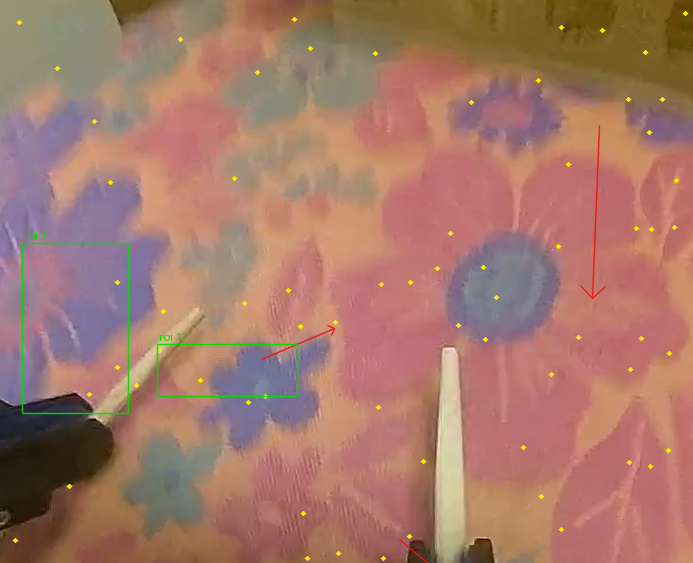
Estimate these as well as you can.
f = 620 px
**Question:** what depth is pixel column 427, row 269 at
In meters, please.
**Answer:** 0.180

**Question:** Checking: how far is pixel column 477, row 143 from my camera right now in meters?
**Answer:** 0.208

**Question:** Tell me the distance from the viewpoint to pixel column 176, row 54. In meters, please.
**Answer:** 0.286

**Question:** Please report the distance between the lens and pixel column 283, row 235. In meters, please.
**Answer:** 0.199

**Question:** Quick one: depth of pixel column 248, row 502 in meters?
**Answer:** 0.149

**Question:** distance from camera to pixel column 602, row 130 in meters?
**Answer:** 0.204

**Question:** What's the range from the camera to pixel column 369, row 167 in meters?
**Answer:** 0.210

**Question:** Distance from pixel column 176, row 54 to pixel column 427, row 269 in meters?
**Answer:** 0.189

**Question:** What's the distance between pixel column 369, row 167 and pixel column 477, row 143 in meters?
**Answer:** 0.038

